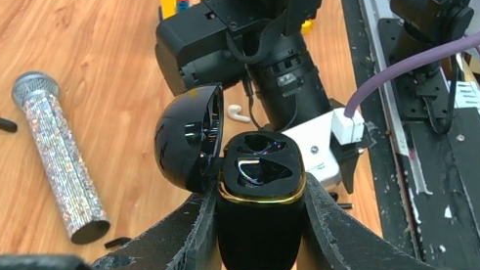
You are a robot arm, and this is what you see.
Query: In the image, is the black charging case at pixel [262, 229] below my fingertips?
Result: yes
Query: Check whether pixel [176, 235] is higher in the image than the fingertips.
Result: no
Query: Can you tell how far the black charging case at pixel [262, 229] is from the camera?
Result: 10.6 cm
